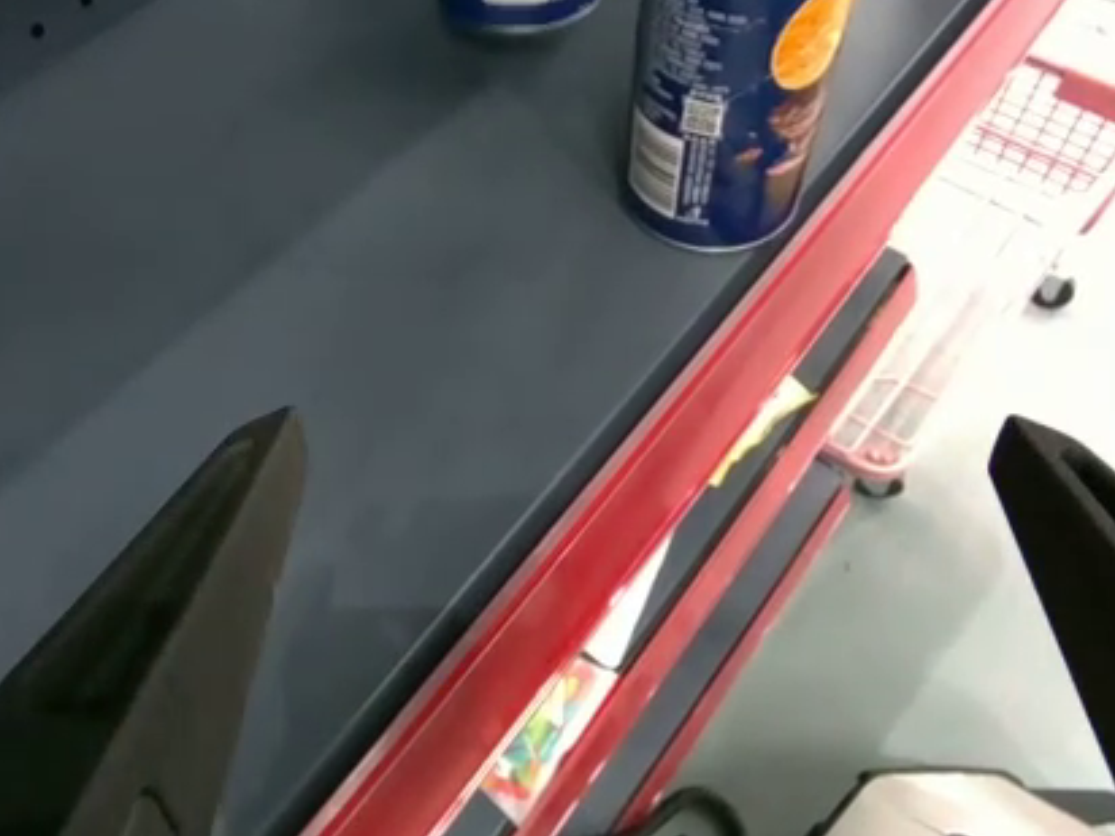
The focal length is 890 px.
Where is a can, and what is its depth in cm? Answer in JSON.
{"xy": [737, 36], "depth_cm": 24.5}
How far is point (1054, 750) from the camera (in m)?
1.180
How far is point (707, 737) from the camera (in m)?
1.133
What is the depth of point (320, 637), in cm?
24.5
